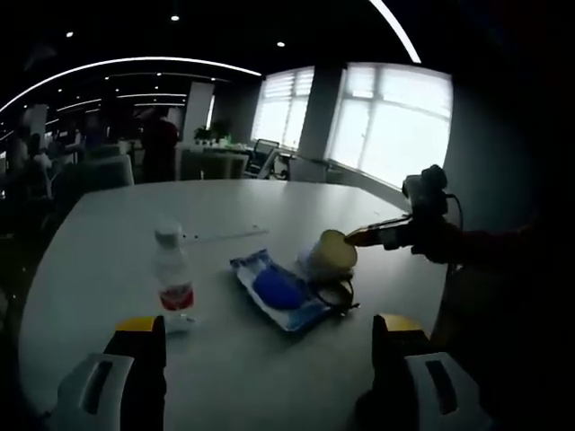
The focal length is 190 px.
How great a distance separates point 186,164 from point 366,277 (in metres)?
1.481

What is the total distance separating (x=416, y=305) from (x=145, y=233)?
0.818 metres

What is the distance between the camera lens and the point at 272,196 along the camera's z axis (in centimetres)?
90.7

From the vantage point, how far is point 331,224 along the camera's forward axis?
0.735 m

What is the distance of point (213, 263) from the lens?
0.434 meters

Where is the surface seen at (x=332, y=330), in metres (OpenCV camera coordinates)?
(0.105, 0.199, 0.320)

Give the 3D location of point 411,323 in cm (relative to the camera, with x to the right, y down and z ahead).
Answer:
(7.7, 5.5, 8.0)

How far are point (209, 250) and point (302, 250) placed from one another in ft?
0.840

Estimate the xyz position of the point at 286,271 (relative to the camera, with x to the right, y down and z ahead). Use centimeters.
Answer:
(1.8, 10.2, 43.6)

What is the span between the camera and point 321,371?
0.244 meters

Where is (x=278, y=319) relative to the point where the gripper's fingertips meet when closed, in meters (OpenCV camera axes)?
(0.002, 0.114, 0.193)

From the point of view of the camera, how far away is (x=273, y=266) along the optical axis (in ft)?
1.459

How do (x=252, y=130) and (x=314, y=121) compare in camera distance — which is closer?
(x=314, y=121)

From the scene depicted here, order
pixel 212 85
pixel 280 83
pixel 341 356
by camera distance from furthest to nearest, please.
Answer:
pixel 212 85 > pixel 280 83 > pixel 341 356

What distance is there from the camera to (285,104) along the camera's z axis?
3.588 meters

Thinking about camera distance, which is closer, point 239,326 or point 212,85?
point 239,326

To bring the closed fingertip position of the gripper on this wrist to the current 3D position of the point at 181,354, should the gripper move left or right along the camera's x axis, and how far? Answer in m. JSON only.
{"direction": "left", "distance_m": 0.152}

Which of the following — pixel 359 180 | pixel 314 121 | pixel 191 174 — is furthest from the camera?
pixel 314 121

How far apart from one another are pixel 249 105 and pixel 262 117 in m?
0.581

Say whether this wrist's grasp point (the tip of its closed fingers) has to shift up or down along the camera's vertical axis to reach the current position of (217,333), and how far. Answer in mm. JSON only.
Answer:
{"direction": "down", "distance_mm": 131}

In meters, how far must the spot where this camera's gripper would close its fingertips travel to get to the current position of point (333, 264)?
0.199

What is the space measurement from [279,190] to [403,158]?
2.002 meters

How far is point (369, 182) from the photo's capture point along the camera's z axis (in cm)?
241.9

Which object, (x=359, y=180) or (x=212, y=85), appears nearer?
(x=359, y=180)

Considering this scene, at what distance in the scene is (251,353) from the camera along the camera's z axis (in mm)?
260

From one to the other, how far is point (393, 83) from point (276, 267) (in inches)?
116.10

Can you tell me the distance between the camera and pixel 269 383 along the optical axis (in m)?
0.216
